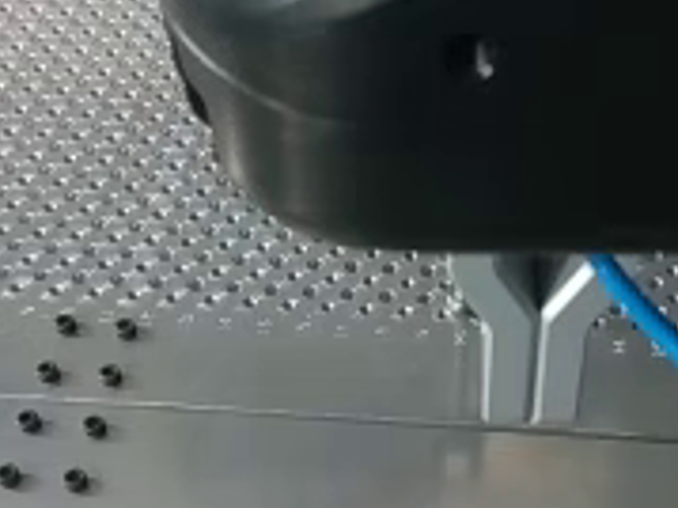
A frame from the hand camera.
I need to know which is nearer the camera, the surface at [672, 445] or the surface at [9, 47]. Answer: The surface at [672, 445]
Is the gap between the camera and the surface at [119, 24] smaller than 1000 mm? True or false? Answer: True
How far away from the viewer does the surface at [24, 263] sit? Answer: Around 625 mm
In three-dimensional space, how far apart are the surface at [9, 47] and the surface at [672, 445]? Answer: Around 483 mm
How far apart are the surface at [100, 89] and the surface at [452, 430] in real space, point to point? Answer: Around 330 mm
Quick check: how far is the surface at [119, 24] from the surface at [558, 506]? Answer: Around 444 mm
